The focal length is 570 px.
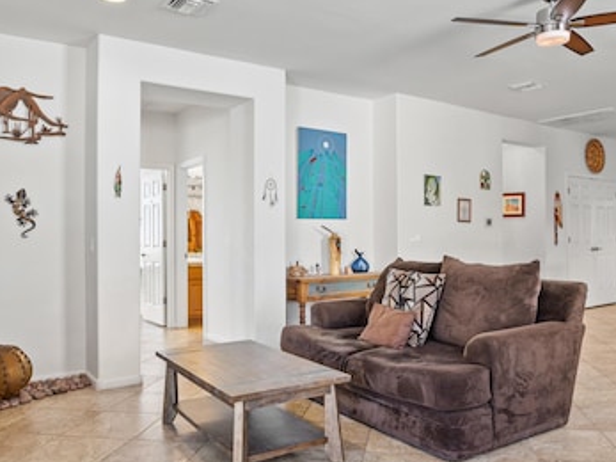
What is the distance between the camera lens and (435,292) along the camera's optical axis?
3601 mm

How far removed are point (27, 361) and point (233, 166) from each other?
2.31m

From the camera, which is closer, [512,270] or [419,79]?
[512,270]

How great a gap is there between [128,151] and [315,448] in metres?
2.60

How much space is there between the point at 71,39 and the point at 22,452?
291cm

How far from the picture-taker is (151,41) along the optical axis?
4.37m

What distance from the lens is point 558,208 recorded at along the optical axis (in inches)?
304

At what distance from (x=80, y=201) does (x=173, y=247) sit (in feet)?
8.63

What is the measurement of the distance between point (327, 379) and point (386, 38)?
8.76ft

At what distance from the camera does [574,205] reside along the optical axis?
796cm

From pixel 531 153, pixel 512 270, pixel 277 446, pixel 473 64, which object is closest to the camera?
pixel 277 446

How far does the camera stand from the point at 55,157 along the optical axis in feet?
14.8

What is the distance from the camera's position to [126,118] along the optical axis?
4322 millimetres

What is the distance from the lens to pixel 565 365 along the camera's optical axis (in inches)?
123

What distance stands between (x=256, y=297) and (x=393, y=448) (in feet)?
7.34

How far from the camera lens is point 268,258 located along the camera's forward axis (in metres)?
5.02

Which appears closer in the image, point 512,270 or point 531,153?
point 512,270

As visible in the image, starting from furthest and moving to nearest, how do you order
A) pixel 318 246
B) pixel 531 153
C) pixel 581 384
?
pixel 531 153
pixel 318 246
pixel 581 384

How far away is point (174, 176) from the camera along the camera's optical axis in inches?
272

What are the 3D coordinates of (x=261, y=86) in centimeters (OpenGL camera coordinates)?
(-39, 126, -500)

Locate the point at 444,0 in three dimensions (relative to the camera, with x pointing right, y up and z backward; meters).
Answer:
(0.86, 1.43, -3.52)

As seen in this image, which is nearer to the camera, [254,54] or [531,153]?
[254,54]

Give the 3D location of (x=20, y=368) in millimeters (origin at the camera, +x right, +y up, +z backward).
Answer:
(-1889, -907, -3891)
